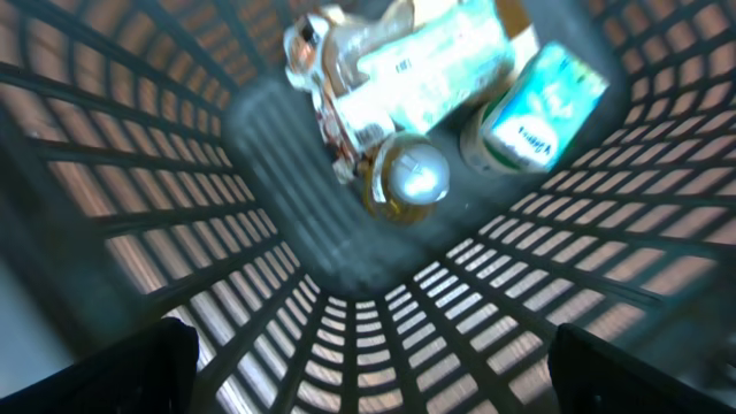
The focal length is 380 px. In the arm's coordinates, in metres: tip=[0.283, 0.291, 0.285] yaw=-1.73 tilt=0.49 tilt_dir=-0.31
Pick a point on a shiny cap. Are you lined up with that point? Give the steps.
Shiny cap: at (420, 167)
Spot straight below the gripper: (346, 251)
Offset right in the image ~ 0.036 m
Offset up in the image ~ 0.059 m
Image right, in the arm's axes = (cos(yaw), sin(yaw)) = (cos(-1.73), sin(-1.73)) = (-0.159, -0.987)
Image up, in the arm's axes = (-sin(yaw), cos(yaw)) = (0.987, -0.159)
Move = offset right * image right + offset up * image up = 0.036 * (-0.159, -0.987) + 0.059 * (0.987, -0.159) = (0.053, -0.045) m
Target = tip + move = (0.283, 0.291) + (0.053, -0.045) = (0.336, 0.246) m
Length of the move = sqrt(0.053**2 + (-0.045)**2) = 0.070 m
Lined up (within 0.02 m)? 0.070 >= 0.02, so no
